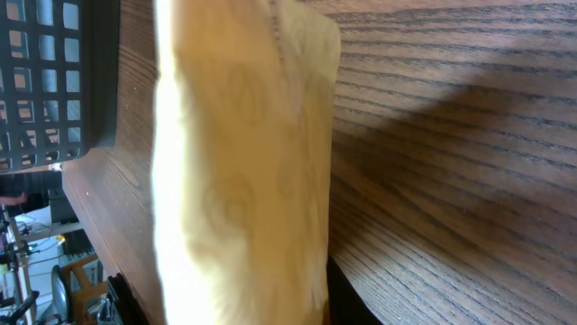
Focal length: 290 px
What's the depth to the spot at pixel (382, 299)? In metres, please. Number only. 0.161
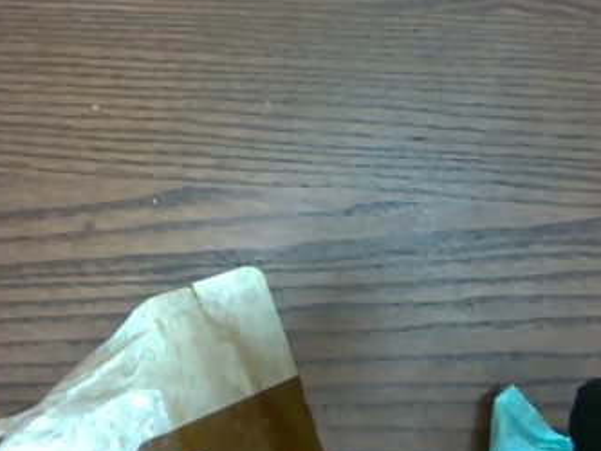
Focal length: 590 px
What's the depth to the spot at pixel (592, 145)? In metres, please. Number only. 0.224
